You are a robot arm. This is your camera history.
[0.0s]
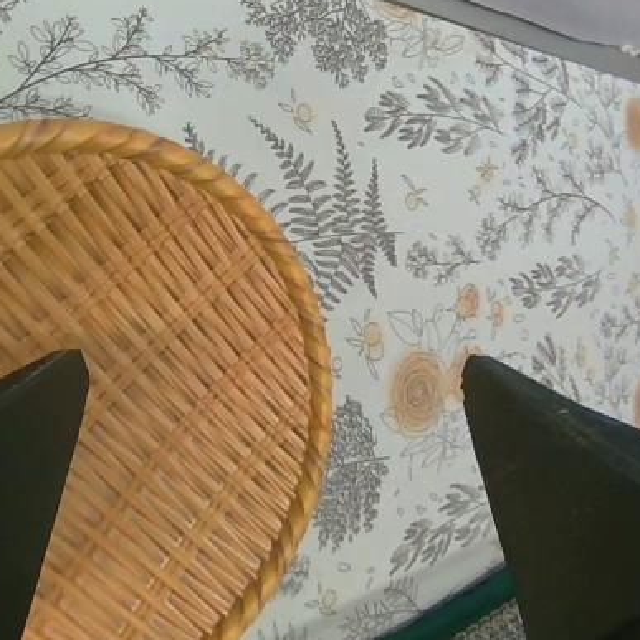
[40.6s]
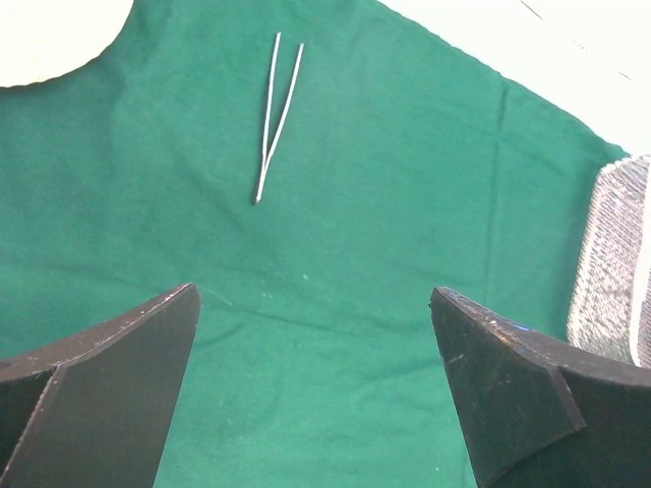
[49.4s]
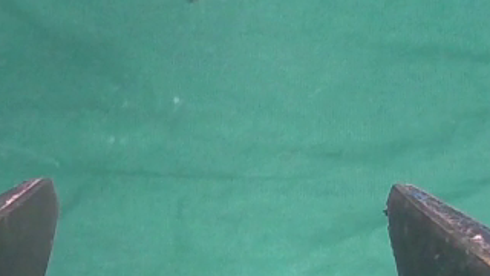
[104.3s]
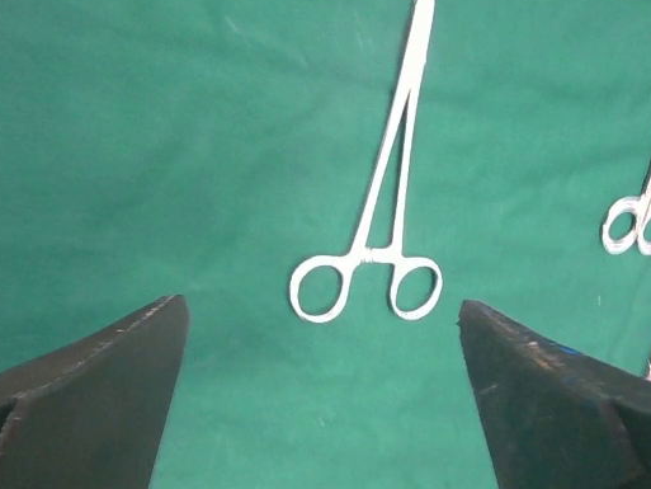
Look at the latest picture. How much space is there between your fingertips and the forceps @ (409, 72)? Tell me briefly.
roughly 11.1 cm

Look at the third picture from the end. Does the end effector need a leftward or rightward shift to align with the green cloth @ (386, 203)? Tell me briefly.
Right, judging by the image.

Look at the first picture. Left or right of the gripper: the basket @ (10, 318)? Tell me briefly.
Easy: left.

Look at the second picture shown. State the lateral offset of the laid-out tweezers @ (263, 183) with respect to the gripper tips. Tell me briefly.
3.9 cm left to line up with the laid-out tweezers @ (263, 183).

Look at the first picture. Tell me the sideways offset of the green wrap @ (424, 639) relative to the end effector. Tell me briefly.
Best guess: 7.1 cm right.

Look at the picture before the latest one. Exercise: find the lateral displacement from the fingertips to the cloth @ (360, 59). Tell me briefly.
Best guess: 6.4 cm right.

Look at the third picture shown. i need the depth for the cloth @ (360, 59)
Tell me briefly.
Depth: 28.0 cm.

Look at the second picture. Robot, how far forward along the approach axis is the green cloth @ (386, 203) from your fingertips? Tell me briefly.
About 16.1 cm, forward only.

